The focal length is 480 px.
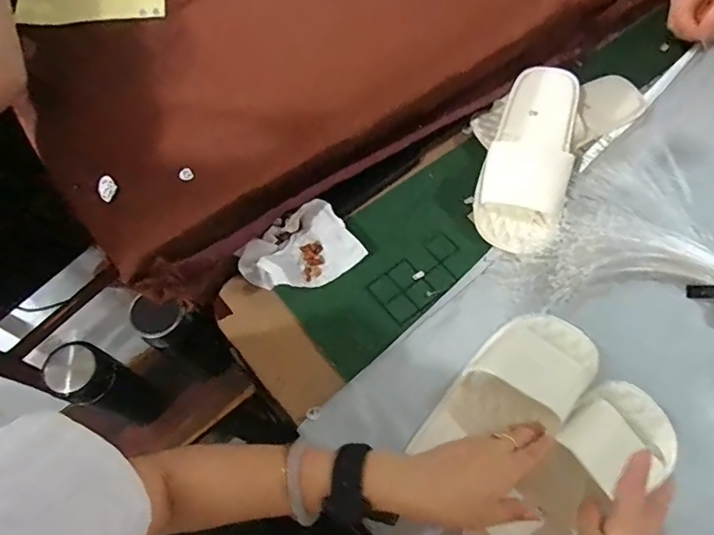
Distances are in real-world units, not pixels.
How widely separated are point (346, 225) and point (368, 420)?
218 millimetres

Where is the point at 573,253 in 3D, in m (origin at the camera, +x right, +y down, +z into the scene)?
(0.235, -0.014, 0.519)

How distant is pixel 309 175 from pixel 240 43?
0.166 m

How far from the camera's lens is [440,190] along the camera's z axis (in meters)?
0.590

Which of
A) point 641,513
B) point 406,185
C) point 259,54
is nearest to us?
point 641,513

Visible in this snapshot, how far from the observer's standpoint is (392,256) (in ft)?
1.788

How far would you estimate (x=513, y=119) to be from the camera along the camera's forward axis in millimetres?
584

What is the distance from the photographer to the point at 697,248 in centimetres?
53.6

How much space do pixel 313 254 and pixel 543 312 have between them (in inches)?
10.23

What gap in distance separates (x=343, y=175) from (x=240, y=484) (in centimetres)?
31.7

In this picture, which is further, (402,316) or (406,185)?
(406,185)

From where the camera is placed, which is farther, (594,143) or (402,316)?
(594,143)

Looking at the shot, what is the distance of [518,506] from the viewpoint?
1.174 feet

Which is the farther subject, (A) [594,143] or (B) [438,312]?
(A) [594,143]

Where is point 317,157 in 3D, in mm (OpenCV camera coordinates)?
(-39, -108, 488)

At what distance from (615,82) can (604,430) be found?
18.48 inches

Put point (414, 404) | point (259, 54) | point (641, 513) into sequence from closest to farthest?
1. point (641, 513)
2. point (414, 404)
3. point (259, 54)

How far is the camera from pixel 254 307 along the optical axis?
52.5 centimetres

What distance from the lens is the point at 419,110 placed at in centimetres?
53.0

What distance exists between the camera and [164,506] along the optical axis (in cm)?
35.2

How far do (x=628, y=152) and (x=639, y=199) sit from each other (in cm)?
8.6

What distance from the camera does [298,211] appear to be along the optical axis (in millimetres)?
540

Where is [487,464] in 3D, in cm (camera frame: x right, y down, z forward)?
(10.3, 15.5, 36.2)
